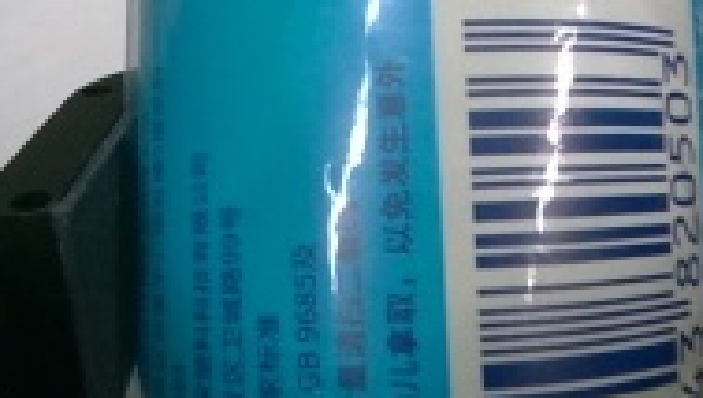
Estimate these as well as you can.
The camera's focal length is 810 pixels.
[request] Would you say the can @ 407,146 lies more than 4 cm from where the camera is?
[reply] yes
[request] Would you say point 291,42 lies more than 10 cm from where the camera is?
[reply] no
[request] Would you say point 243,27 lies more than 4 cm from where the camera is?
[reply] yes
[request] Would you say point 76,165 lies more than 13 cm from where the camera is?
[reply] no
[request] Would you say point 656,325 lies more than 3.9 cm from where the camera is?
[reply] yes
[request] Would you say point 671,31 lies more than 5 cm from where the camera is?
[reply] yes
